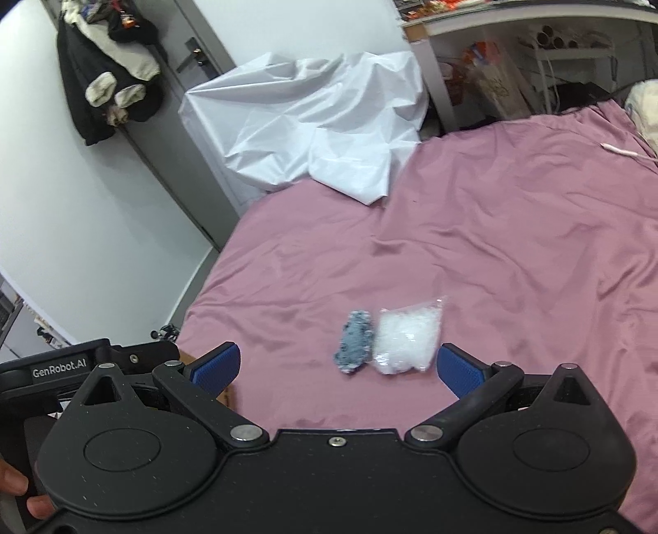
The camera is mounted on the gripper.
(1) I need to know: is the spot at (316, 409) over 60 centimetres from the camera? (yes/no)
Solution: No.
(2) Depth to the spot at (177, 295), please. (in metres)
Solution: 1.469
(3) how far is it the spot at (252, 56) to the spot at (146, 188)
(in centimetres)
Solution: 90.2
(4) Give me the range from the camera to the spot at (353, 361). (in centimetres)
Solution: 28.6
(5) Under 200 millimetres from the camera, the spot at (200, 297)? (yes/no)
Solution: No.
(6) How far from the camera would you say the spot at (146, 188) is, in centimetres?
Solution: 134.9
